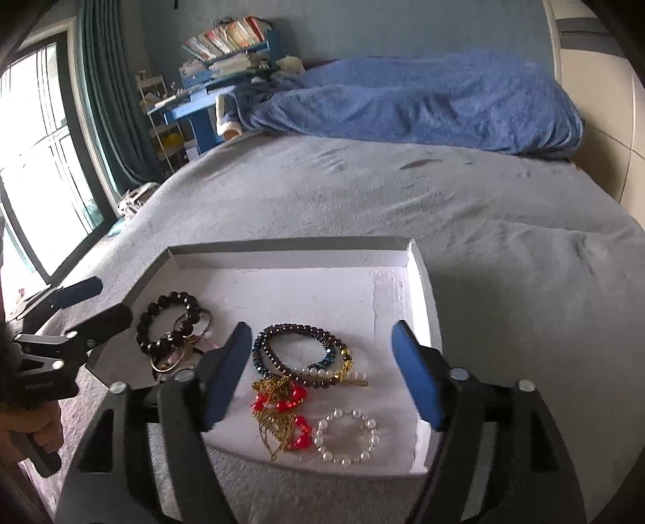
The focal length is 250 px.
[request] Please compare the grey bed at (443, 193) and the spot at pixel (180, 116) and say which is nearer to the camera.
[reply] grey bed at (443, 193)
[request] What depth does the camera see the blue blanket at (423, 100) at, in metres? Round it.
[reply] 0.62
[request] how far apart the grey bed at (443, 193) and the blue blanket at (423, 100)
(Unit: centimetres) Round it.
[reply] 51
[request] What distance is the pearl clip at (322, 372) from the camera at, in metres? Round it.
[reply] 0.16
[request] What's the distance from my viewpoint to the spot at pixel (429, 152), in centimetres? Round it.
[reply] 53
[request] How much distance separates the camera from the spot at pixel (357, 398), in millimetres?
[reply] 147
